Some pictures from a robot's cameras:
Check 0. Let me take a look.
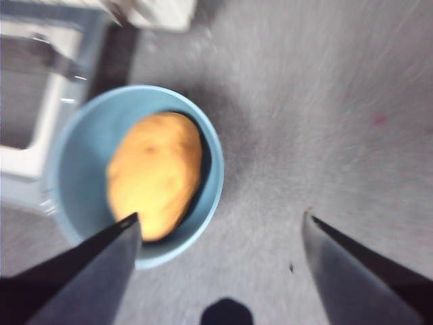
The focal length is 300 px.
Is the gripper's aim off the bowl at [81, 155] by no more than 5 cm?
No.
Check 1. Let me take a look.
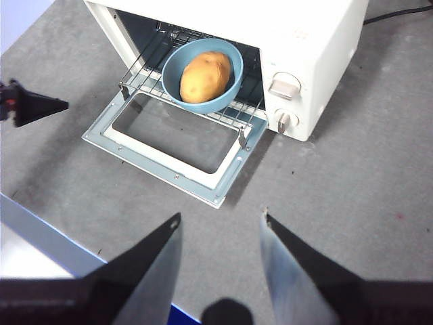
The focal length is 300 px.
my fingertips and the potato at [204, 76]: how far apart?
29.9 cm.
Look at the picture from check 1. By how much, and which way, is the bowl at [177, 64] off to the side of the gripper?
Left 6.3 cm.
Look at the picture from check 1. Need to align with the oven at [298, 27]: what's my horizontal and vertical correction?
Right 8.6 cm, then up 8.7 cm.
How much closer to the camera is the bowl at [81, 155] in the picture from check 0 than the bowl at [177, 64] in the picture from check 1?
20.9 cm.
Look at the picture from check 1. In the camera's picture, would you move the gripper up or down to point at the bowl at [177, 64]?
Up.
